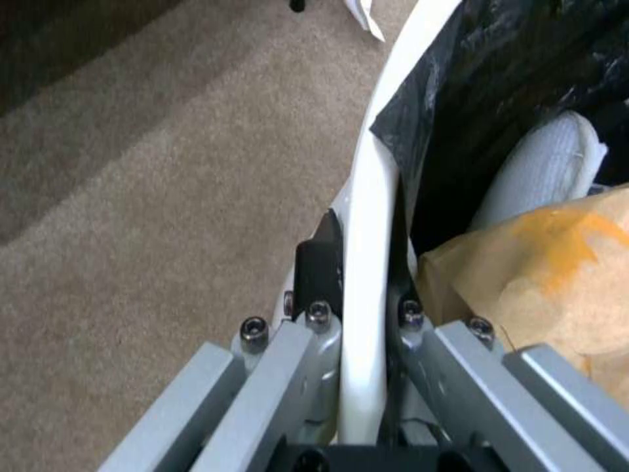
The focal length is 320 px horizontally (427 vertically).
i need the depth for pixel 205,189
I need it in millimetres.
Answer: 402 millimetres or so.
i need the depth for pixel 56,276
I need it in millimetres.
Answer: 343 millimetres or so.
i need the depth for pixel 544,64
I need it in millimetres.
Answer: 156 millimetres or so.
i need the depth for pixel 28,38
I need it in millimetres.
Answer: 431 millimetres or so.
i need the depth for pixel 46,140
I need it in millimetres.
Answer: 389 millimetres or so.
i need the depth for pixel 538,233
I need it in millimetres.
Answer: 125 millimetres or so.
